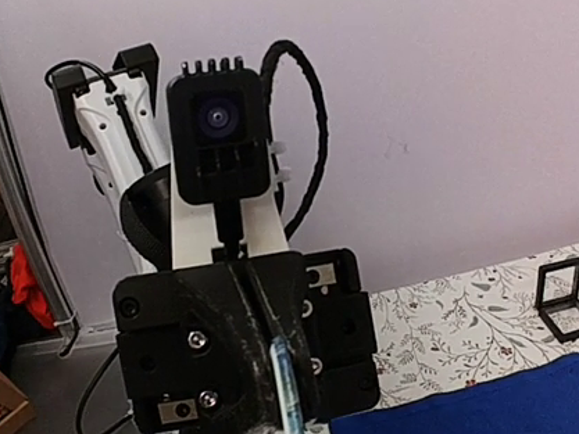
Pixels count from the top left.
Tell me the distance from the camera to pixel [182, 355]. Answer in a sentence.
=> I'd estimate 16.5 cm.
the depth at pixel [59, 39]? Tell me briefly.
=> 56.9 cm or so.
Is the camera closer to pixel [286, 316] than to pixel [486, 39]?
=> Yes.
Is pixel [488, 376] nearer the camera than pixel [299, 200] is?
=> Yes.
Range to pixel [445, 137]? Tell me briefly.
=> Depth: 69.3 cm.
